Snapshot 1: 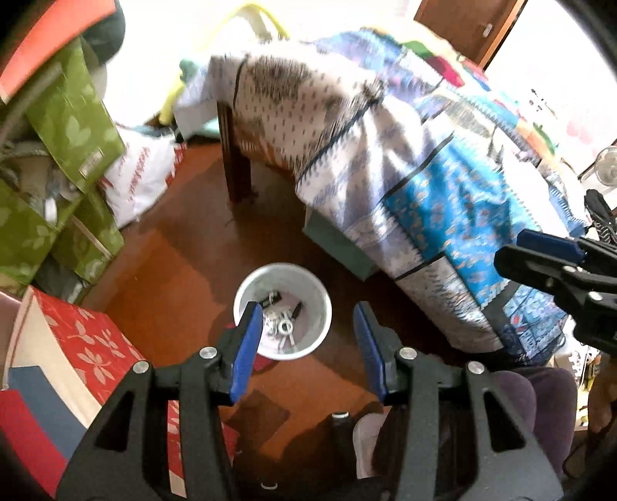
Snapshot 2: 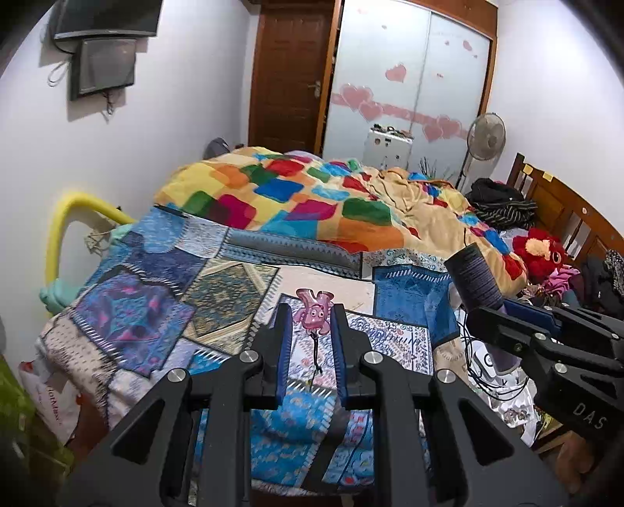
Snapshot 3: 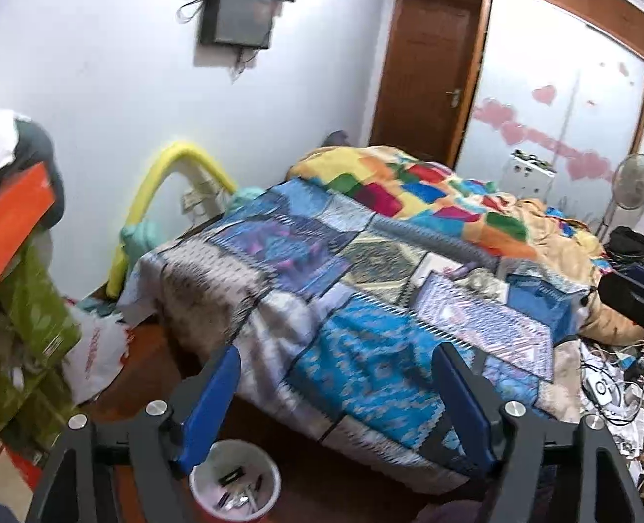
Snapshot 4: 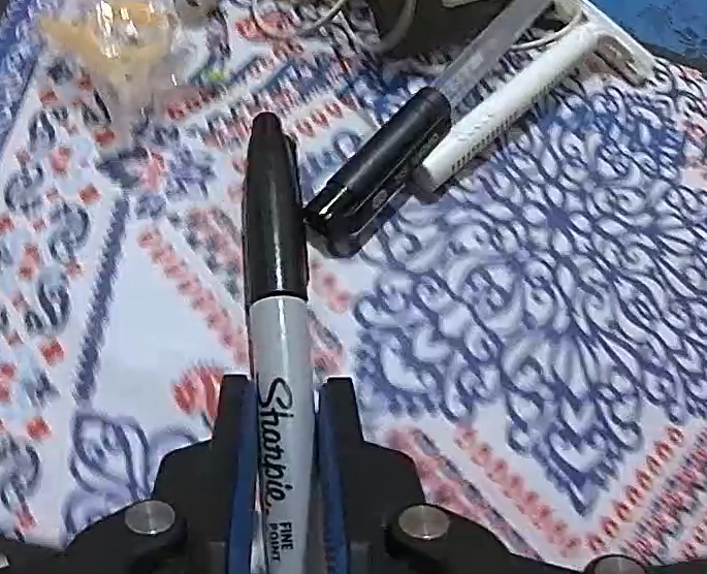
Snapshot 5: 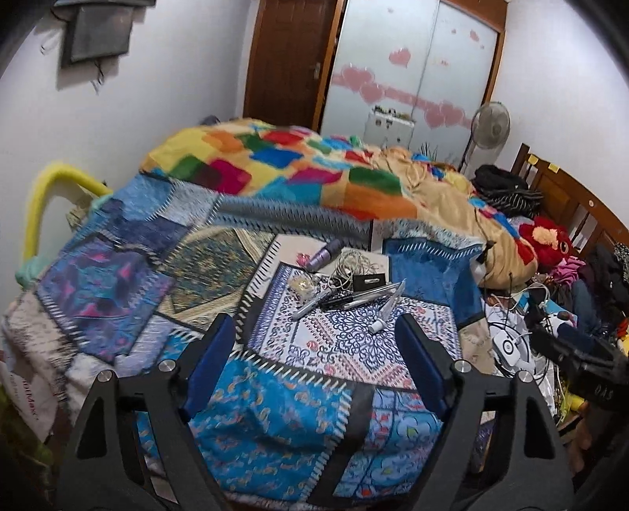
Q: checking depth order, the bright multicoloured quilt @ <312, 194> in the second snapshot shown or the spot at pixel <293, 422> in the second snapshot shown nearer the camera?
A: The spot at pixel <293, 422> in the second snapshot shown is nearer.
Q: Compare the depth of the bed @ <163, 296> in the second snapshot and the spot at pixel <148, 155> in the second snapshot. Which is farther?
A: The farther one is the spot at pixel <148, 155> in the second snapshot.
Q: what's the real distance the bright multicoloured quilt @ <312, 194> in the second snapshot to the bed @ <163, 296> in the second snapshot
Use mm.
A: Looks like 569 mm.
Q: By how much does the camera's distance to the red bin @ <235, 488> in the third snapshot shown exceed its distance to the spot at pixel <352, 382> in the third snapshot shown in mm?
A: The red bin @ <235, 488> in the third snapshot shown is farther by 117 mm.
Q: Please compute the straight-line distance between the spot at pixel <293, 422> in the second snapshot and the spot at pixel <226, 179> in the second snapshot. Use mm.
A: Somewhere around 734 mm.
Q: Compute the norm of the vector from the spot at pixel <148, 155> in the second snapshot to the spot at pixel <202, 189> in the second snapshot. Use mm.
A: That's roughly 920 mm.
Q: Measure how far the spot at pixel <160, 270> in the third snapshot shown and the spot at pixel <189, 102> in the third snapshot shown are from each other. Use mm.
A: It's about 915 mm.
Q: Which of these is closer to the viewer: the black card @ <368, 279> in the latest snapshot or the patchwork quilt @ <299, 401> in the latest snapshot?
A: Pretty sure it's the patchwork quilt.
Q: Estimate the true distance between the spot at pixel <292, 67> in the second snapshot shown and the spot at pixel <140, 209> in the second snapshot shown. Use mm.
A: Estimated: 2160 mm.
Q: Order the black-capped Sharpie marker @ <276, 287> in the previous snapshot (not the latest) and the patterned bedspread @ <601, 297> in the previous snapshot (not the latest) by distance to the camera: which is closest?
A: The black-capped Sharpie marker is nearer the lens.
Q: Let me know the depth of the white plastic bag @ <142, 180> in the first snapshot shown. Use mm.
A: Depth: 565 mm.
